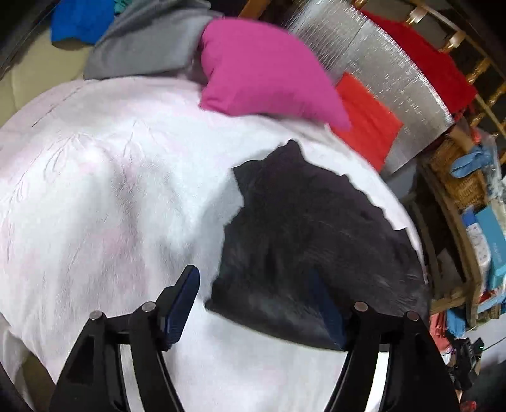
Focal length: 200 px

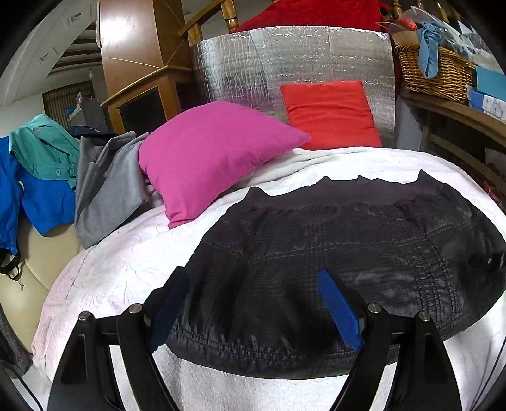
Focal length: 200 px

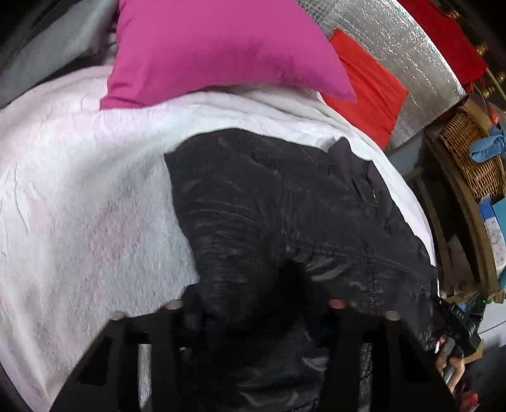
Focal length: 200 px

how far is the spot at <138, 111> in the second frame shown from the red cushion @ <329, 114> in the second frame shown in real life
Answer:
0.848 m
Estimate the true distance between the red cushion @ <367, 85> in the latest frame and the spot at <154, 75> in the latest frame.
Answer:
0.672 m
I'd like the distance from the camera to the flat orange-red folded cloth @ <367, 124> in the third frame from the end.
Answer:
0.670 m
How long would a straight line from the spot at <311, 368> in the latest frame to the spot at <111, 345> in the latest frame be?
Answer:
0.118 m
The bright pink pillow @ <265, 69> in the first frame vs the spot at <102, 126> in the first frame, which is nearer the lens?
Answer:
the spot at <102, 126> in the first frame
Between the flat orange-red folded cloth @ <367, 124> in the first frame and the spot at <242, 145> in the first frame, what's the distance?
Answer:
0.702 m
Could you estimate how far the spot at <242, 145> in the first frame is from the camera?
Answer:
0.294 m
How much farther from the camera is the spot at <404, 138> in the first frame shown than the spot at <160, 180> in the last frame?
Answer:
0.592 m
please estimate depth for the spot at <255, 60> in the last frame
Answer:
0.171 m
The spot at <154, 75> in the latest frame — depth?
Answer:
0.139 m
